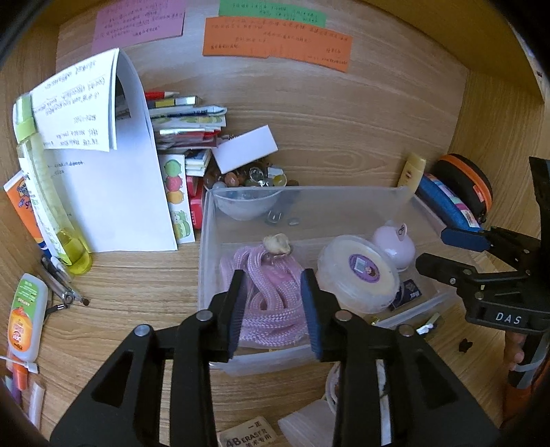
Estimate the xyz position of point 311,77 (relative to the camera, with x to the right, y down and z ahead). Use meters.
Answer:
(0.053, -0.206, 0.248)

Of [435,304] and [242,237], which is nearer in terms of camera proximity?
[435,304]

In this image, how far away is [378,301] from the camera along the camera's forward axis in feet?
0.404

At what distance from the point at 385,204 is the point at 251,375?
25.5 cm

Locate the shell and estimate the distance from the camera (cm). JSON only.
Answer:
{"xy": [276, 243], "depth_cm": 19.2}

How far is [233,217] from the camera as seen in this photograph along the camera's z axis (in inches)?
9.54

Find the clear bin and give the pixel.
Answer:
[206, 240]

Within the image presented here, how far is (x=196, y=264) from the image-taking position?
0.719ft

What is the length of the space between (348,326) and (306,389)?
112 mm

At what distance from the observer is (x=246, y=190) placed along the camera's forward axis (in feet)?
0.683

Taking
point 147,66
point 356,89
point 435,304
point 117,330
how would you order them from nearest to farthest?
point 435,304, point 117,330, point 147,66, point 356,89

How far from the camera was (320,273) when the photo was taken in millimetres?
140

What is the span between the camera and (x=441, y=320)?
17.4 cm

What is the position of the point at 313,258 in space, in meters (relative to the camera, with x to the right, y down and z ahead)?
(0.045, 0.042, 0.242)

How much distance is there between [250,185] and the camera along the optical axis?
0.242 metres

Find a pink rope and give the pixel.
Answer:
(271,295)

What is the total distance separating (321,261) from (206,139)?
155 mm

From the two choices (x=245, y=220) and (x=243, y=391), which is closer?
(x=243, y=391)

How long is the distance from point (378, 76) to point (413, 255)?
0.279 meters

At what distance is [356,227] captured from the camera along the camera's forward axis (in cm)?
27.8
